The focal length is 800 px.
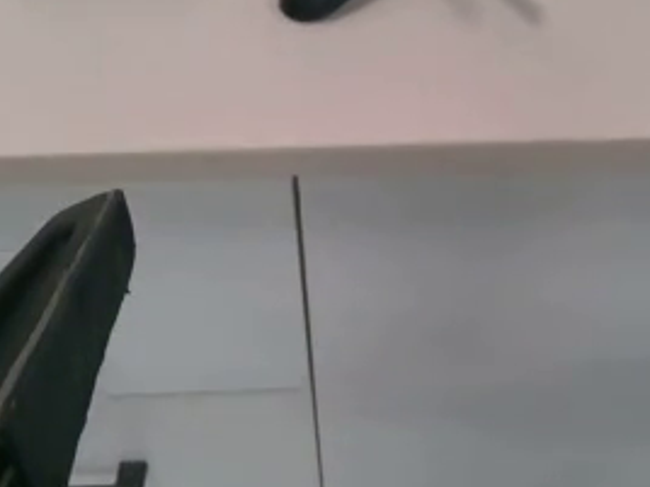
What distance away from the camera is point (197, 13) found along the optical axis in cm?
41.4

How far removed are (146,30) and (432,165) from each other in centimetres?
16.5

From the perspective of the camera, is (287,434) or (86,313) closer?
(86,313)

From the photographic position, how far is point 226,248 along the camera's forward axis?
41.6 cm

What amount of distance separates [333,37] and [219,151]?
0.309 ft

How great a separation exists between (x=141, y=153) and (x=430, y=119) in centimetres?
12.6

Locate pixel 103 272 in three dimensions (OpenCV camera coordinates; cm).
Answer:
(-3.2, 0.4, 11.8)

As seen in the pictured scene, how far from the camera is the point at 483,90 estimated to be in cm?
36.5

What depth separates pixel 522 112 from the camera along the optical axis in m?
0.354

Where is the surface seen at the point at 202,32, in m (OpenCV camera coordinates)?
(-0.060, -0.105, 0.403)

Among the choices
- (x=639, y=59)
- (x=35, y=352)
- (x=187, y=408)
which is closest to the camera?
(x=35, y=352)

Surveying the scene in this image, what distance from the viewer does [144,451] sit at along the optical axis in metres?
0.610

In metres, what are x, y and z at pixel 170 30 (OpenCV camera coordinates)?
(-0.076, -0.107, 0.405)

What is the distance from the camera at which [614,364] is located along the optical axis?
1.741ft

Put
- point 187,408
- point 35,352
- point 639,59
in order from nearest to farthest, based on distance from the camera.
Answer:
1. point 35,352
2. point 639,59
3. point 187,408

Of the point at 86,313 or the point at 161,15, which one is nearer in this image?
the point at 86,313

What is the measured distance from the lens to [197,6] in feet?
1.371

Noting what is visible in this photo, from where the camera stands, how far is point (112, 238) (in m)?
0.122

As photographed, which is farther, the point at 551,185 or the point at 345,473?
the point at 345,473

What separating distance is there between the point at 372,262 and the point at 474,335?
4.10 inches

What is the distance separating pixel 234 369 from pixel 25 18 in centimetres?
23.9

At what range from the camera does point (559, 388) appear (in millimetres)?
553

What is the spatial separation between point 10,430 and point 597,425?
584mm
